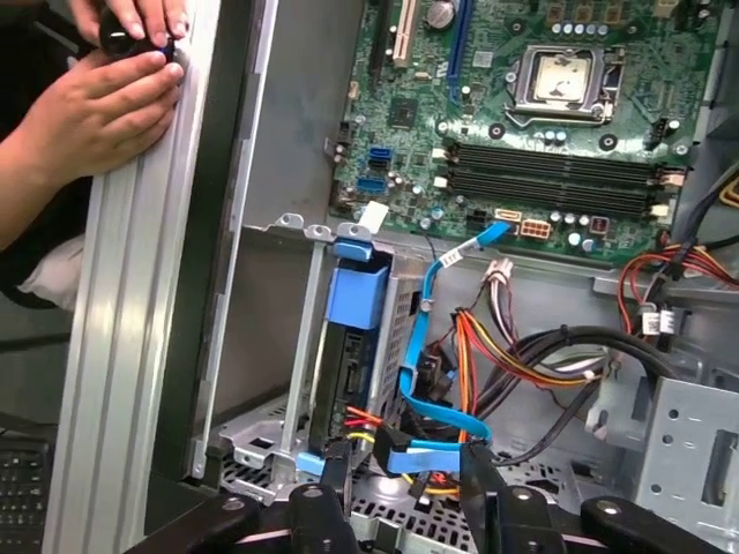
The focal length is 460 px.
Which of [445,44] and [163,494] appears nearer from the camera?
[163,494]

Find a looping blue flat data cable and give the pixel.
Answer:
(416, 346)

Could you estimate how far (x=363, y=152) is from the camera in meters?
0.36

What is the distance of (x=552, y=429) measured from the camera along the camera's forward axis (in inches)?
12.45

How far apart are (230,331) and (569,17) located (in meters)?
0.32

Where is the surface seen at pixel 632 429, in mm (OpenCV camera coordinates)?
(158, 88, 271)

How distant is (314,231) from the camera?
0.22m

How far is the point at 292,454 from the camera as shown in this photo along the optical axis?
23.3 centimetres

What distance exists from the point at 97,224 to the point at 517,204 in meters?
0.41

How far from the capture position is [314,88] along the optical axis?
12.71 inches

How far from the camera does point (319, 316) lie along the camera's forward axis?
9.14 inches

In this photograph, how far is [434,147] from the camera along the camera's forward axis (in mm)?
348

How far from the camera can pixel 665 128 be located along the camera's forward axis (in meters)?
0.29

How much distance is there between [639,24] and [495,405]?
27.3cm

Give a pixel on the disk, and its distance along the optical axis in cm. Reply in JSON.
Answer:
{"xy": [346, 358], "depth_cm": 22.5}

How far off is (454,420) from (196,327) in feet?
0.47

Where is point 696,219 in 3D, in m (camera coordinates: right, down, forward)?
(0.209, -0.040, 0.289)

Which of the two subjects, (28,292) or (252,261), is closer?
(252,261)

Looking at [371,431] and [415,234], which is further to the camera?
[415,234]
